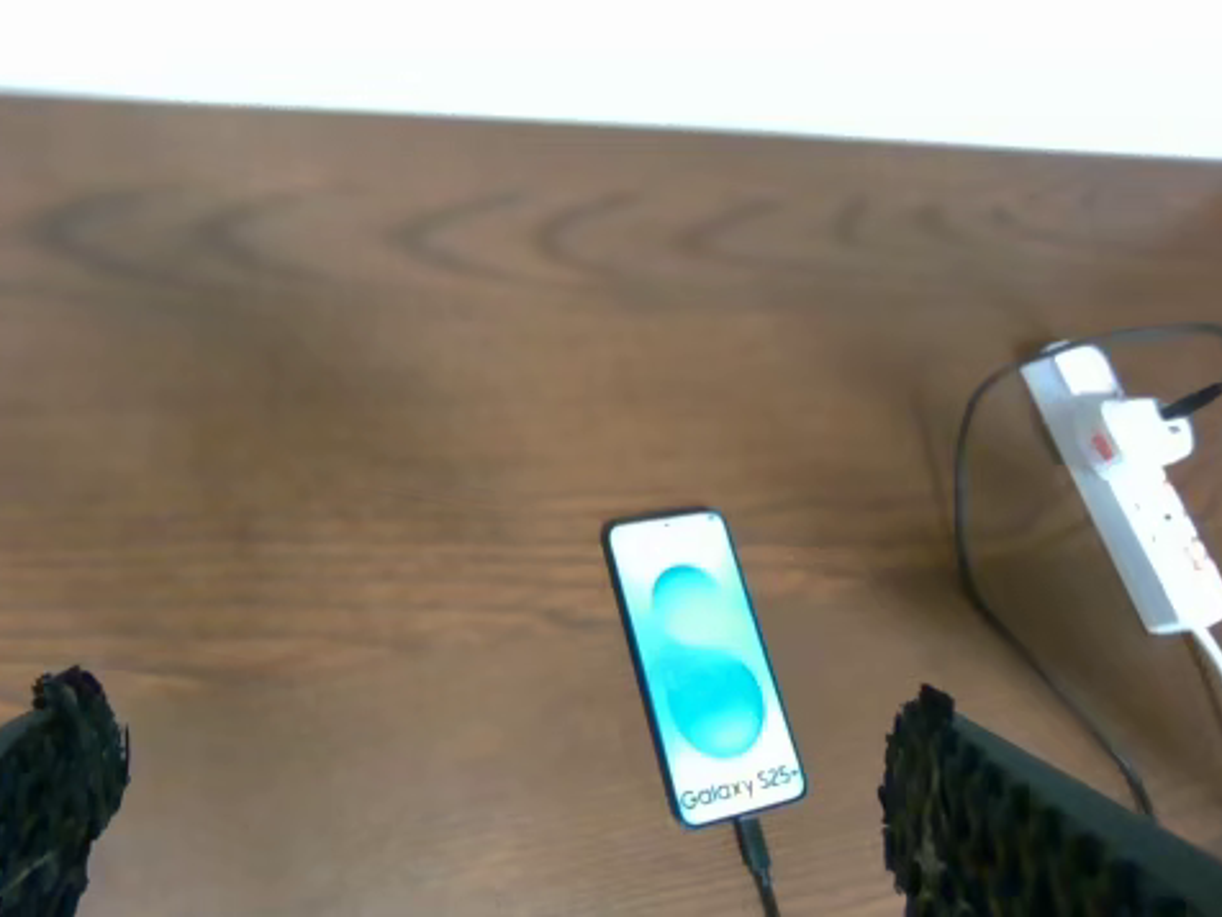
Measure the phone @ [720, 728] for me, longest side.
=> Roughly 15.9 centimetres at its longest.
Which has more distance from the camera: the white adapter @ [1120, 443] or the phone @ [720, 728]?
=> The white adapter lies farther out.
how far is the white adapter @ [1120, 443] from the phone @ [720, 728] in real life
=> 33.7 centimetres or so.
